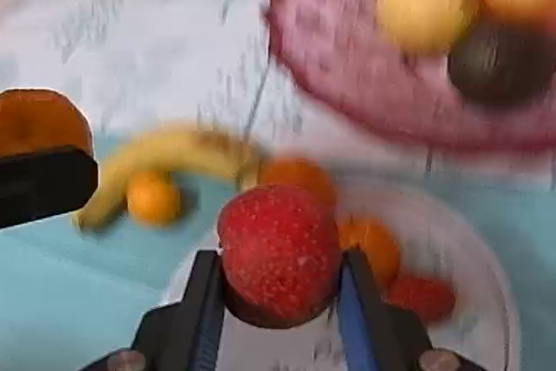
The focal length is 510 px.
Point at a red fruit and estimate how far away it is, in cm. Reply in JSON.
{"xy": [278, 255], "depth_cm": 10.5}
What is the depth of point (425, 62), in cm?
35.7
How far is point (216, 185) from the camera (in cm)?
33.8
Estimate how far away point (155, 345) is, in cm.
8.4
